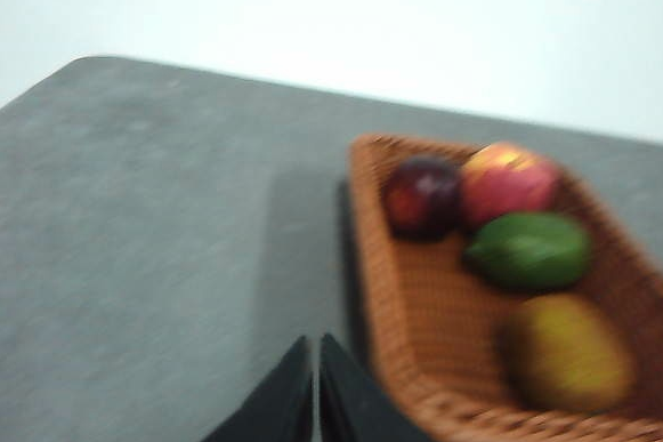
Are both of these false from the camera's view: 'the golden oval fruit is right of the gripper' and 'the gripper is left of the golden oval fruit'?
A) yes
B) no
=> B
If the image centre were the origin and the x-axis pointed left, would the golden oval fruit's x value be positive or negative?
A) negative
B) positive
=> A
